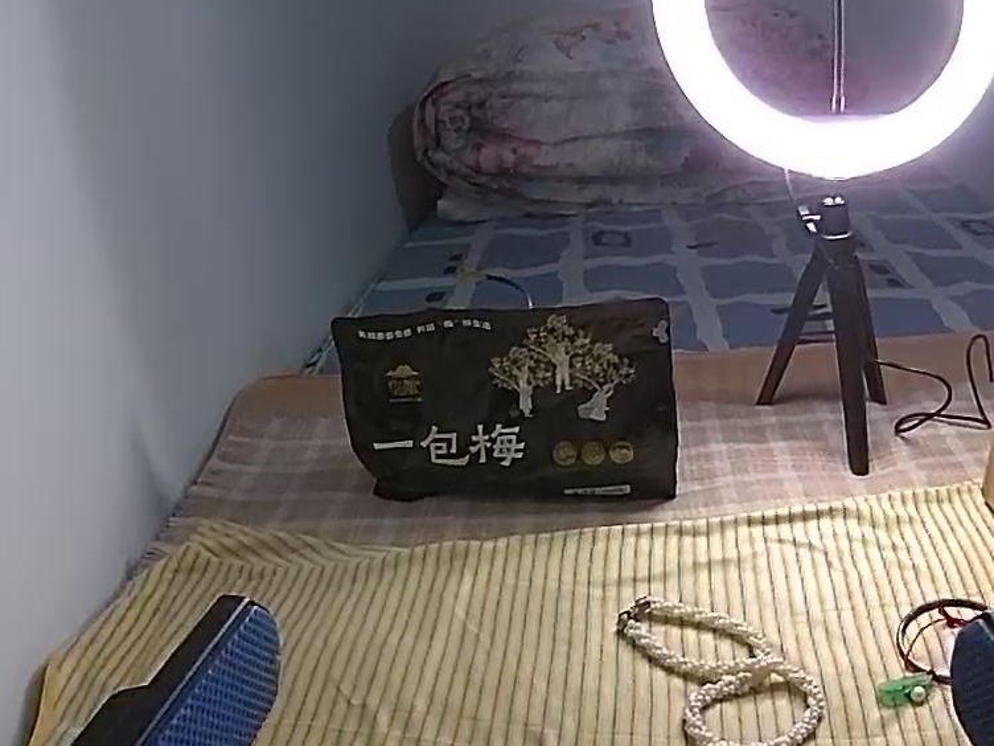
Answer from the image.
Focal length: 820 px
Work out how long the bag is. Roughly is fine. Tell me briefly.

Roughly 9 inches at its longest.

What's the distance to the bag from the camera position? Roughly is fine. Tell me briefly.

22 inches from the camera.

